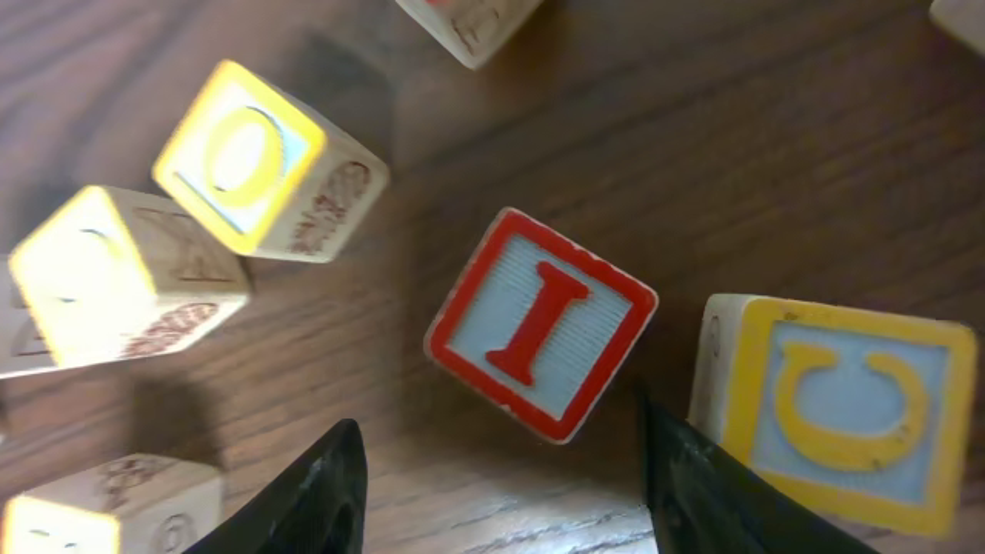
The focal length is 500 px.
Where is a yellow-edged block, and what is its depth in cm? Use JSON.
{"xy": [279, 182], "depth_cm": 9.4}
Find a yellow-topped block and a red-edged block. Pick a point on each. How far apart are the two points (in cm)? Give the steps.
Yellow-topped block: at (131, 283), depth ≈ 10.1 cm
Red-edged block: at (545, 314), depth ≈ 8.2 cm
Gap in the image plane ≈ 8.3 cm
Depth gap = 10.1 - 8.2 = 1.9 cm
Distance = sqrt(gap in the image plane^2 + depth gap^2) = sqrt(8.3^2 + 1.9^2) = 8.5 cm
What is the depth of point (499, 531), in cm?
11.2
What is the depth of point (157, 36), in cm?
14.1
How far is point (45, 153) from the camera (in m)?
0.15
